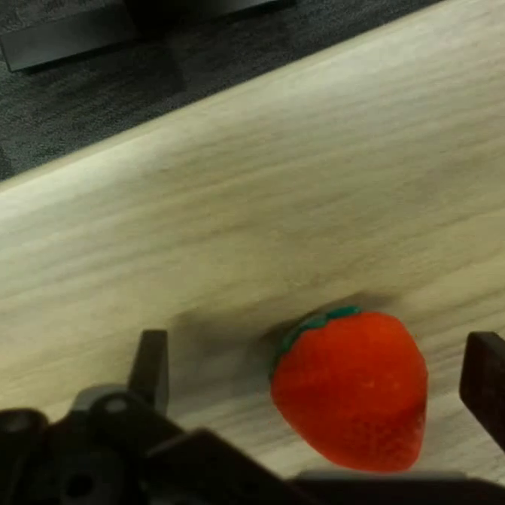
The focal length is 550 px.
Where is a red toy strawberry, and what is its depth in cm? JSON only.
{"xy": [350, 392], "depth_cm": 14.8}
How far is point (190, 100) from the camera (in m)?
1.172
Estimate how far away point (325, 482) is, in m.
0.096
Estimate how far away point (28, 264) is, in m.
0.178
